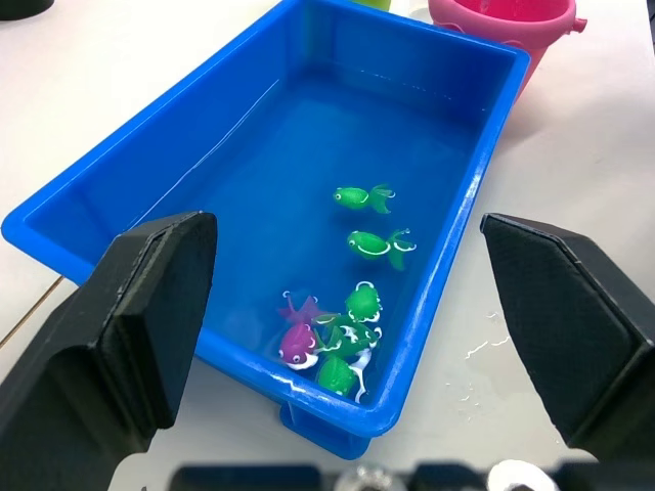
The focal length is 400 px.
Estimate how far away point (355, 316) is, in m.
0.23
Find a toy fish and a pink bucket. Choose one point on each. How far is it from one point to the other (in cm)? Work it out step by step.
Toy fish: pixel (353, 198), depth ~ 26.7 cm
Pink bucket: pixel (526, 25), depth ~ 29.5 cm
Offset across the image ~ 18.7 cm
Depth offset = 29.5 - 26.7 = 2.8 cm
Distance = sqrt(offset across the image**2 + depth offset**2) = sqrt(18.7**2 + 2.8**2) = 18.9 cm
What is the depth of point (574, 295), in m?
0.07
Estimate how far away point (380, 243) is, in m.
0.25
